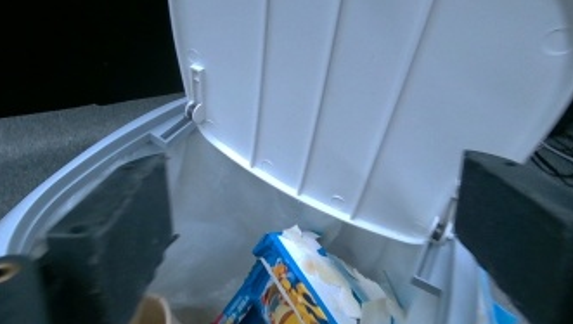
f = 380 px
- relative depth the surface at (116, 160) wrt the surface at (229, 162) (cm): -5.5
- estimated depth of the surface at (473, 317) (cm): 14.7
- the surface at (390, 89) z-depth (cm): 15.2
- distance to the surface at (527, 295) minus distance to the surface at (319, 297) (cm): -14.7
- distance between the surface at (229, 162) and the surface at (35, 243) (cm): 11.9
